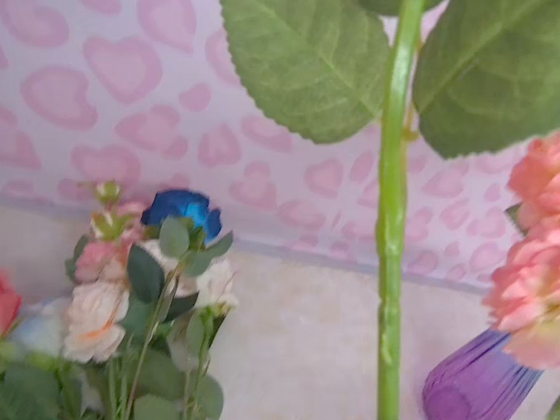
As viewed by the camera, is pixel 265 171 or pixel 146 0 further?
pixel 265 171

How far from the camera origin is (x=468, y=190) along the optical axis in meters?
0.623

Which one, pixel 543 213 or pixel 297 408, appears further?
pixel 297 408

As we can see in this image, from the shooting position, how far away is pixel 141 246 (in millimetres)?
453

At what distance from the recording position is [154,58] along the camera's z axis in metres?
0.508

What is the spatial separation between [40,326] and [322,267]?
353 mm

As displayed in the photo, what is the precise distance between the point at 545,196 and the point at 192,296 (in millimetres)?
367

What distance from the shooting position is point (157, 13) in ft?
1.571

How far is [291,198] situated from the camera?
0.626m

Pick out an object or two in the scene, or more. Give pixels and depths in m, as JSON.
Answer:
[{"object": "deep blue rose", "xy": [184, 207], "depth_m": 0.484}]

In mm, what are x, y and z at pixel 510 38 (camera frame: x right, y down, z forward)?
(39, -28, 65)

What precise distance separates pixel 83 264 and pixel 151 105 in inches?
7.17

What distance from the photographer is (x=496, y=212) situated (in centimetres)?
65.1

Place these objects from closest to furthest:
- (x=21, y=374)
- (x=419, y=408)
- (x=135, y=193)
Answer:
(x=21, y=374), (x=419, y=408), (x=135, y=193)

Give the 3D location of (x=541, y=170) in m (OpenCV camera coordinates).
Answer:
(0.125, -0.018, 0.180)

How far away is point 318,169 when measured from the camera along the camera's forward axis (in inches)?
23.50

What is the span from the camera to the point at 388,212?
0.082 m

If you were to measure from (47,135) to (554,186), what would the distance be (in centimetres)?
54.8
